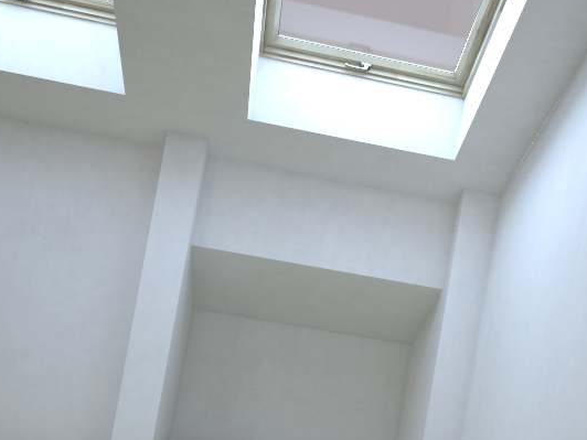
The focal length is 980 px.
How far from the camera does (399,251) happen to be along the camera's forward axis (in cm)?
531

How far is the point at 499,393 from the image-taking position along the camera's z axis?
445cm

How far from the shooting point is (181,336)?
5.63 metres

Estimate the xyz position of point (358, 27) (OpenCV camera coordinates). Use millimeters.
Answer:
(316, -926, 4807)

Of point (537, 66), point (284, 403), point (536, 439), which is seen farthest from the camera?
point (284, 403)

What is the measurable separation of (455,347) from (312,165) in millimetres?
1223

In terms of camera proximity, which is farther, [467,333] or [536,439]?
[467,333]

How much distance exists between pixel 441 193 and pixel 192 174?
4.31 ft

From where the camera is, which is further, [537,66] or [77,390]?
[77,390]

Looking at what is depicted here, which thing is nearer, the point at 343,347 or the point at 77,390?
the point at 77,390

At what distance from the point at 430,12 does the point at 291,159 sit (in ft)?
3.63

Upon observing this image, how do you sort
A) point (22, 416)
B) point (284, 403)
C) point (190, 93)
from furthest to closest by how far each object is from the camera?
point (284, 403)
point (22, 416)
point (190, 93)

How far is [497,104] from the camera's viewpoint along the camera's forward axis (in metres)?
4.49

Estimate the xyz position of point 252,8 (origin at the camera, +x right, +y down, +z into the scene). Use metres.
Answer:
(-0.16, -0.88, 4.23)

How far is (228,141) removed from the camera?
5.19 meters

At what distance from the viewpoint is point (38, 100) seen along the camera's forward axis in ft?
16.9

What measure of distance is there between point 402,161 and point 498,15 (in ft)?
3.18

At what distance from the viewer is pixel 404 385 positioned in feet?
19.9

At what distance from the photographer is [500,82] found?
4.35 meters

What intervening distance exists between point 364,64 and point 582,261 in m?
1.82

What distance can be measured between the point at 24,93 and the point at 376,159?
1.75 metres

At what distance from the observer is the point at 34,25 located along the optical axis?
16.4 ft

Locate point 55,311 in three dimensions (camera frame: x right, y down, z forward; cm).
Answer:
(-121, 48, 525)
